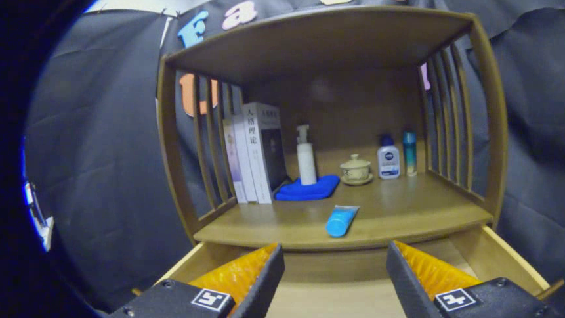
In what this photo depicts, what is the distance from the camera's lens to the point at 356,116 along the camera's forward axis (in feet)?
1.841

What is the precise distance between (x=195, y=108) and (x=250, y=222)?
0.296m

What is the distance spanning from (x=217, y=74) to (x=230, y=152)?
225mm

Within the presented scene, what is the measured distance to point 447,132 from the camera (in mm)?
343

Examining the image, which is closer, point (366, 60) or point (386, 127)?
point (366, 60)

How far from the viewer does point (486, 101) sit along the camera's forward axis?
0.181m

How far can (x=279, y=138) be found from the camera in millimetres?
607

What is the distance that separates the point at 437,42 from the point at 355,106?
1.039 feet

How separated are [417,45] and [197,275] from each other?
0.676 metres

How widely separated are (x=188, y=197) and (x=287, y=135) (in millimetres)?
362

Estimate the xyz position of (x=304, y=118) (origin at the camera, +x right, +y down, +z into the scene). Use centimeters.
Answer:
(6.2, -13.5, 60.8)

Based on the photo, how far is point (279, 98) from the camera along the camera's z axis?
0.623m

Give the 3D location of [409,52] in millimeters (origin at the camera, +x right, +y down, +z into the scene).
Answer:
(272, -293, 363)

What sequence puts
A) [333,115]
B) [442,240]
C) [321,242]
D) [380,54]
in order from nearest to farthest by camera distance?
[321,242] → [442,240] → [380,54] → [333,115]

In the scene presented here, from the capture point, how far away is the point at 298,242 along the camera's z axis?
289 millimetres

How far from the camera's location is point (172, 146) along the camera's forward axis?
1.155ft

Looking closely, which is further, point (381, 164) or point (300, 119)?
point (300, 119)

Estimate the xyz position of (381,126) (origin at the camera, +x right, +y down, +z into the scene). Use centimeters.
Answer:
(27.4, -10.8, 54.1)

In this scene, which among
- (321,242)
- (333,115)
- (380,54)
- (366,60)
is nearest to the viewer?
(321,242)

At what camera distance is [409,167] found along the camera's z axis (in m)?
0.511

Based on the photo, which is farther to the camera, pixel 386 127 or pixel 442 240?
pixel 386 127

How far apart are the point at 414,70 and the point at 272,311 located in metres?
0.756

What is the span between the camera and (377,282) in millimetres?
286
